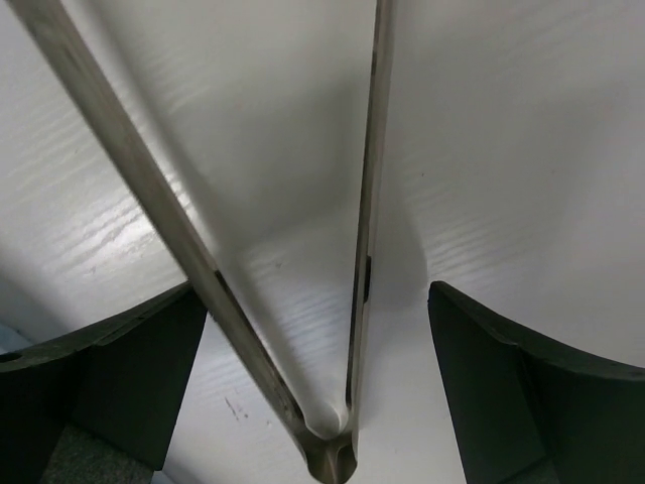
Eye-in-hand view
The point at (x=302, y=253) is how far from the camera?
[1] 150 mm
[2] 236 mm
1

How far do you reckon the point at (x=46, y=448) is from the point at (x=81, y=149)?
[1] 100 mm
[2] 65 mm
1

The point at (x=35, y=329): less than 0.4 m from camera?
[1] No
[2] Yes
2

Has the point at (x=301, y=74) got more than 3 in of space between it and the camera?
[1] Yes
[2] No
1

